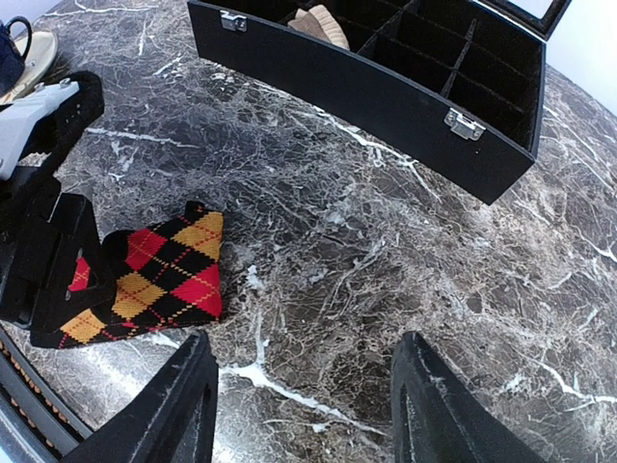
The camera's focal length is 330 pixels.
In the image, the sideways direction toward the small silver latch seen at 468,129 for the gripper is right.
Looking at the black rectangular compartment case seen at 440,77, you'd find the gripper off to the left in this shot.
Measured against the argyle sock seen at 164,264, the black rectangular compartment case seen at 440,77 falls to the right in the image.
Sliding the argyle sock over to the black rectangular compartment case seen at 440,77 would move it in the image in this vertical direction: up.
